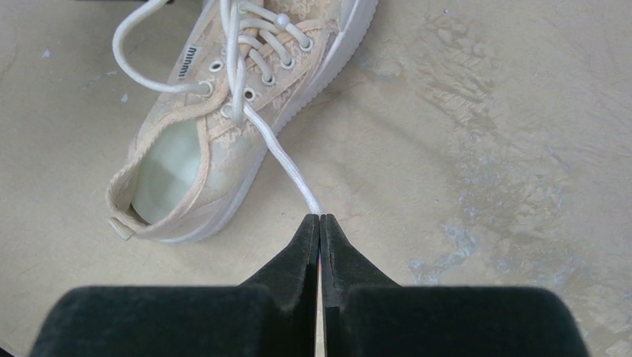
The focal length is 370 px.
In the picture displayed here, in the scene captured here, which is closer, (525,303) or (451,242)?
(525,303)

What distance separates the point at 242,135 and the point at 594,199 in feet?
0.851

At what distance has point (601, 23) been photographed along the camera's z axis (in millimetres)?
264

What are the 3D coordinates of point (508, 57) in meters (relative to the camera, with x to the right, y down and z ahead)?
(0.142, -0.089, 0.269)

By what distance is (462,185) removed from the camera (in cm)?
27.5

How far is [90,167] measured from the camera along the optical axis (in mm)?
292

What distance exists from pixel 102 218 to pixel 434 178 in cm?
26.1

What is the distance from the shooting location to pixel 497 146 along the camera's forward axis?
272 mm

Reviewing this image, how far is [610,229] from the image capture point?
0.884 feet

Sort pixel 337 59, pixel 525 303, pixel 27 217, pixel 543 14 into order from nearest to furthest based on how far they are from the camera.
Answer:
pixel 525 303 → pixel 337 59 → pixel 543 14 → pixel 27 217

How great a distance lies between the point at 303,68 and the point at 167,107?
0.084 meters

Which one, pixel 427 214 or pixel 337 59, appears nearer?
pixel 337 59

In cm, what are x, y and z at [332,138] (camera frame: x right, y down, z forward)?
(1.2, -3.0, 28.0)

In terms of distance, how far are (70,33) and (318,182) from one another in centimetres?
22.5

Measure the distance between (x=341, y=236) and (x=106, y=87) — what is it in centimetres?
25.8

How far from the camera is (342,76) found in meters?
0.277

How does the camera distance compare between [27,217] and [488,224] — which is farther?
[27,217]

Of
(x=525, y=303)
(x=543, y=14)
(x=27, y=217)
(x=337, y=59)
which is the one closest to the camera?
(x=525, y=303)

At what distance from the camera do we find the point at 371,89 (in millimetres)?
276

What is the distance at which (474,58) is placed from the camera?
0.270 metres

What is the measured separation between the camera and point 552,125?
0.269 meters

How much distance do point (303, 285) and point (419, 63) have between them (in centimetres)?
23.6

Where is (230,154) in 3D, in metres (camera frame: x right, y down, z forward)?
(-0.050, -0.014, 0.219)
